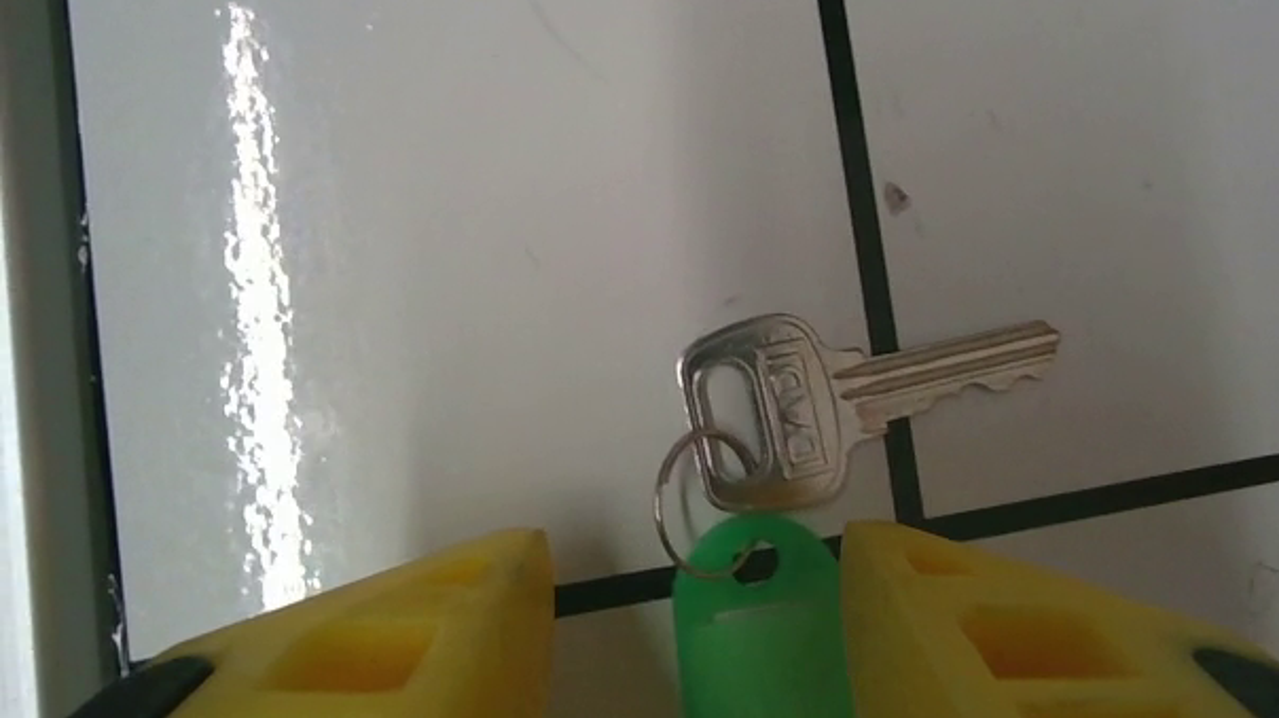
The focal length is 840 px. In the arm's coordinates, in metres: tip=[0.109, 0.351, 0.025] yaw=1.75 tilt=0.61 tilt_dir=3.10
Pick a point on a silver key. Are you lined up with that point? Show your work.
Silver key: at (848, 401)
Going straight down, the gripper lands at: (679, 545)
Error right in the image: about 0.023 m
Error up in the image: about 0.018 m
Image right, in the arm's axes = (cos(yaw), sin(yaw)) = (cos(1.75), sin(1.75)) = (-0.178, 0.984)
Image up, in the arm's axes = (-sin(yaw), cos(yaw)) = (-0.984, -0.178)
Move = error right * image right + error up * image up = 0.023 * (-0.178, 0.984) + 0.018 * (-0.984, -0.178) = (-0.022, 0.019) m
Target = tip + move = (0.109, 0.351) + (-0.022, 0.019) = (0.087, 0.370) m
Length of the move = sqrt((-0.022)^2 + 0.019^2) = 0.029 m
Lined up (within 0.02 m)? 0.029 >= 0.02, so no
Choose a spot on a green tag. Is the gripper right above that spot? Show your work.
Green tag: at (763, 644)
Going straight down, the gripper lands at: (679, 545)
Error right in the image: about 0.010 m
Error up in the image: about -0.012 m
Image right, in the arm's axes = (cos(yaw), sin(yaw)) = (cos(1.75), sin(1.75)) = (-0.178, 0.984)
Image up, in the arm's axes = (-sin(yaw), cos(yaw)) = (-0.984, -0.178)
Move = error right * image right + error up * image up = 0.010 * (-0.178, 0.984) + (-0.012) * (-0.984, -0.178) = (0.010, 0.012) m
Target = tip + move = (0.109, 0.351) + (0.010, 0.012) = (0.119, 0.363) m
Length of the move = sqrt(0.010^2 + 0.012^2) = 0.016 m
Lined up (within 0.02 m)? 0.016 < 0.02, so yes
